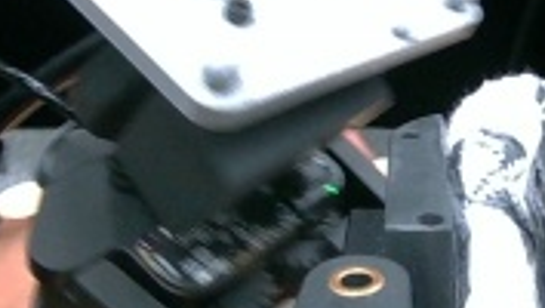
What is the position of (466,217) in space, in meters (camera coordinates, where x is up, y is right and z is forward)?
(-0.008, 0.025, 0.085)

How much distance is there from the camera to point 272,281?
0.468 ft

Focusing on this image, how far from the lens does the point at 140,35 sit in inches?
3.84

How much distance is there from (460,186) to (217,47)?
0.131ft

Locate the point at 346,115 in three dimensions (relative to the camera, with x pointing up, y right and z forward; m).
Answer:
(0.007, 0.013, 0.120)

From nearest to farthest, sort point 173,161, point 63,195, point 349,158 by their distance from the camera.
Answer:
point 173,161 < point 63,195 < point 349,158

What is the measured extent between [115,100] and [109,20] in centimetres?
2.4

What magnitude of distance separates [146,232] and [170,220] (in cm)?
1.2

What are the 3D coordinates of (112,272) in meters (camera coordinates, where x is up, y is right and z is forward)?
(-0.021, -0.027, 0.129)

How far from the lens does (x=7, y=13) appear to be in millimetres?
1300

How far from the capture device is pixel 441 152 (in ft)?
0.30

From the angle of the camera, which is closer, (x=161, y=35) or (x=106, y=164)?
(x=161, y=35)

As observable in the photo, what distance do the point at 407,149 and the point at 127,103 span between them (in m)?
0.05

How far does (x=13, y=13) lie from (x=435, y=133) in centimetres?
131.5

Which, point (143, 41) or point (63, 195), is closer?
point (143, 41)

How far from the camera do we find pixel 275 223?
140 millimetres

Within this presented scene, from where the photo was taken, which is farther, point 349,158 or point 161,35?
point 349,158

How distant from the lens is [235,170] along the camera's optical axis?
0.358ft

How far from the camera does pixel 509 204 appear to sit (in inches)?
3.38

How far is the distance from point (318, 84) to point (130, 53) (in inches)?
1.05

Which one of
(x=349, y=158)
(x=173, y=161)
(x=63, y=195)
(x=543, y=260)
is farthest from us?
(x=349, y=158)

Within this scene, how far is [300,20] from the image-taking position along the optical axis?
10.7 cm

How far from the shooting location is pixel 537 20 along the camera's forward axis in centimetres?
139.6
